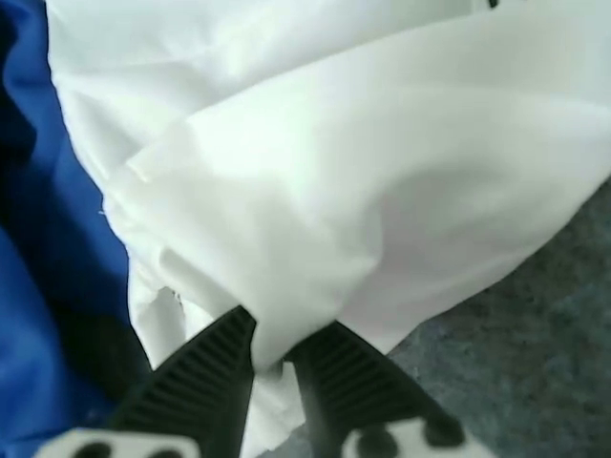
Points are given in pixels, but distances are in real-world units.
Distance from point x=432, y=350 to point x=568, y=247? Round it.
About 5 centimetres.
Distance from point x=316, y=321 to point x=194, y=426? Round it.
About 5 centimetres.
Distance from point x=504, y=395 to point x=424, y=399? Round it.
About 7 centimetres.
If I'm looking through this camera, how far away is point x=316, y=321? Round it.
Maybe 12 centimetres.
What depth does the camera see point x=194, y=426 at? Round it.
It's roughly 8 centimetres from the lens.
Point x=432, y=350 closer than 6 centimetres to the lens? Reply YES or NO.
NO.
